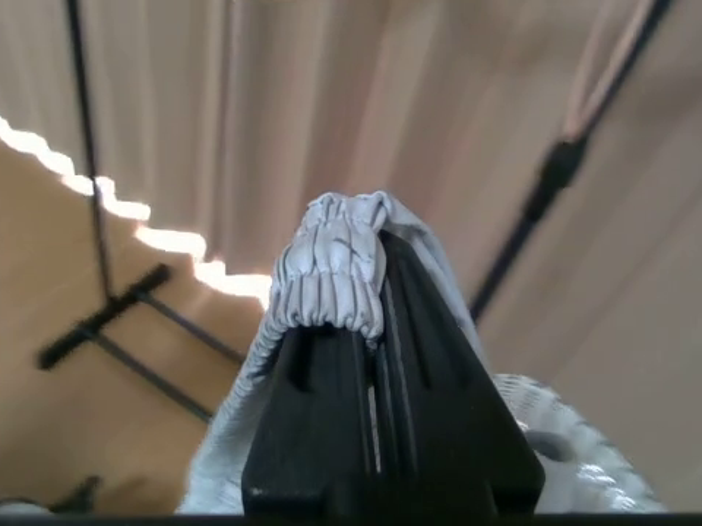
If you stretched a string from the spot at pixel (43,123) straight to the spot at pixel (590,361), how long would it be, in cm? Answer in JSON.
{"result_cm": 143.8}

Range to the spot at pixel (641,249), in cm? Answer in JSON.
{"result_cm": 83.9}

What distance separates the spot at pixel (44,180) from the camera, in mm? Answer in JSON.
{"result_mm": 1273}

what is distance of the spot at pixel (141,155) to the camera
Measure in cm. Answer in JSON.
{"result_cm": 114.8}

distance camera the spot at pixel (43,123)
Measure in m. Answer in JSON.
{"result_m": 1.206}

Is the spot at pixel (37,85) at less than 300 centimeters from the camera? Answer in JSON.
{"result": true}

